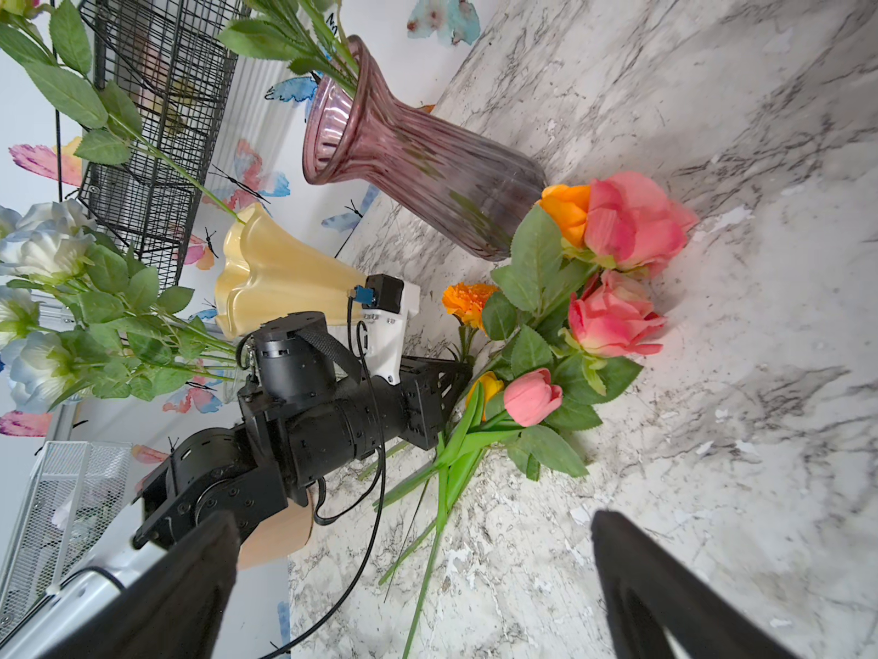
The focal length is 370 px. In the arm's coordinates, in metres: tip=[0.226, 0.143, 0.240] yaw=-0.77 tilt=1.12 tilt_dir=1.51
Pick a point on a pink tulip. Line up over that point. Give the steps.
Pink tulip: at (532, 394)
Where the gripper would land: (710, 485)
Gap right in the image ≈ -0.087 m
Gap up in the image ≈ 0.056 m
Image right, in the arm's axes = (cos(yaw), sin(yaw)) = (cos(-0.77), sin(-0.77)) = (0.718, -0.696)
Image up, in the arm's axes = (-sin(yaw), cos(yaw)) = (0.696, 0.718)
Move = gap right × image right + gap up × image up = -0.087 × (0.718, -0.696) + 0.056 × (0.696, 0.718) = (-0.023, 0.101) m
Goal = tip + move = (0.226, 0.143) + (-0.023, 0.101) = (0.203, 0.244) m
Length of the move = √((-0.023)² + 0.101²) = 0.104 m
Lined up to begin with (within 0.02 m)? 0.104 ≥ 0.02, so no
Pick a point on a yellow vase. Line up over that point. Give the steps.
Yellow vase: at (280, 278)
Where the gripper would land: (710, 485)
Gap right in the image ≈ -0.284 m
Gap up in the image ≈ 0.176 m
Image right, in the arm's axes = (cos(yaw), sin(yaw)) = (cos(-0.77), sin(-0.77)) = (0.718, -0.696)
Image up, in the arm's axes = (-sin(yaw), cos(yaw)) = (0.696, 0.718)
Move = gap right × image right + gap up × image up = -0.284 × (0.718, -0.696) + 0.176 × (0.696, 0.718) = (-0.081, 0.324) m
Goal = tip + move = (0.226, 0.143) + (-0.081, 0.324) = (0.145, 0.467) m
Length of the move = √((-0.081)² + 0.324²) = 0.334 m
Lined up to begin with (within 0.02 m)? 0.334 ≥ 0.02, so no
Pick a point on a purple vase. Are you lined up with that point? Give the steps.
Purple vase: at (463, 182)
Where the gripper would land: (710, 485)
Gap right in the image ≈ -0.103 m
Gap up in the image ≈ 0.222 m
Image right, in the arm's axes = (cos(yaw), sin(yaw)) = (cos(-0.77), sin(-0.77)) = (0.718, -0.696)
Image up, in the arm's axes = (-sin(yaw), cos(yaw)) = (0.696, 0.718)
Move = gap right × image right + gap up × image up = -0.103 × (0.718, -0.696) + 0.222 × (0.696, 0.718) = (0.081, 0.231) m
Goal = tip + move = (0.226, 0.143) + (0.081, 0.231) = (0.307, 0.374) m
Length of the move = √(0.081² + 0.231²) = 0.245 m
Lined up (within 0.02 m)? 0.245 ≥ 0.02, so no
